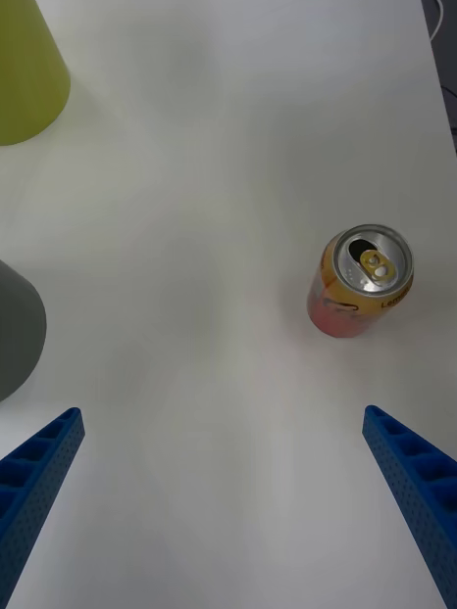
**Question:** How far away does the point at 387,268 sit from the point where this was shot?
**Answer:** It's 26.4cm away.

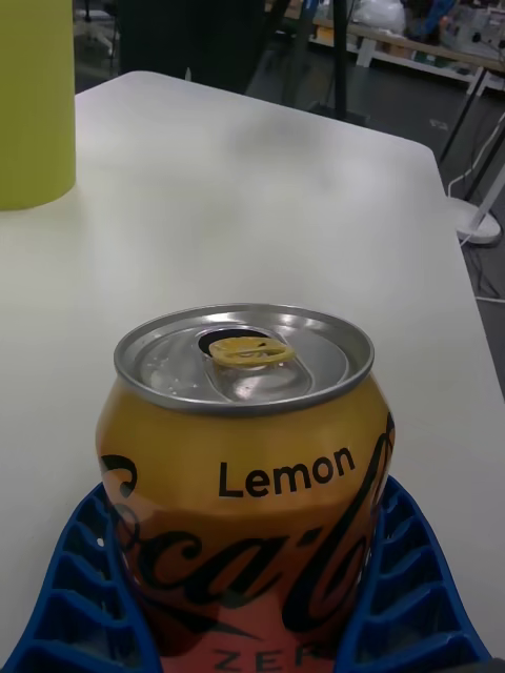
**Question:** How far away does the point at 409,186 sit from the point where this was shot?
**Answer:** It's 63.0cm away.

